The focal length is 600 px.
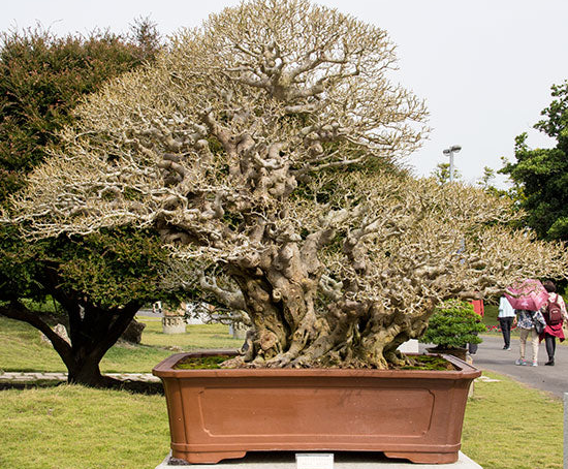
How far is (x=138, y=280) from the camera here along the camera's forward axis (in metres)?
7.66

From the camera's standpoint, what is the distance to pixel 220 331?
25703 millimetres

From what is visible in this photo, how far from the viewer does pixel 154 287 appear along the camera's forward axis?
7.72m

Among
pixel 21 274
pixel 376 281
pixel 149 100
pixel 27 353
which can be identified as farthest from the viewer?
pixel 27 353

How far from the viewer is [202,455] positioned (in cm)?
389

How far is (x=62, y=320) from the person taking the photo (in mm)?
16455

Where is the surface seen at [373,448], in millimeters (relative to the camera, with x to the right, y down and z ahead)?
(581, 1393, 3878)

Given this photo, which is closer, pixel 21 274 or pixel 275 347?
pixel 275 347

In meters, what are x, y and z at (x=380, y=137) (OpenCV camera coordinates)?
(0.81, -0.81, 4.98)

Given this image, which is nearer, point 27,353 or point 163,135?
point 163,135

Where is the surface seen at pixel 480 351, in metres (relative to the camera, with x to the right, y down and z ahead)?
(5.01, 2.99, 15.19)

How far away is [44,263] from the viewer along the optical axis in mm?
8093

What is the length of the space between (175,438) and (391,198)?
2.97 m

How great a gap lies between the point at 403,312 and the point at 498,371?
8409 millimetres

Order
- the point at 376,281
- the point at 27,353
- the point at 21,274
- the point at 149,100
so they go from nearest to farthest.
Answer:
the point at 376,281 → the point at 149,100 → the point at 21,274 → the point at 27,353

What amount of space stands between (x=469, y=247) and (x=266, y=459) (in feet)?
6.77

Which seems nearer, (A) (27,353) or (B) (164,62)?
(B) (164,62)

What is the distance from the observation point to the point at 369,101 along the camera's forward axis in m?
4.87

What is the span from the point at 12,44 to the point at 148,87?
4.32m

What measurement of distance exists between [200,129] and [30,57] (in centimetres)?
509

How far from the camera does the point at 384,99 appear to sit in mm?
4832

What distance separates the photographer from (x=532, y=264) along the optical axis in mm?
4240

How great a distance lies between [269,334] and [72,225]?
169 centimetres
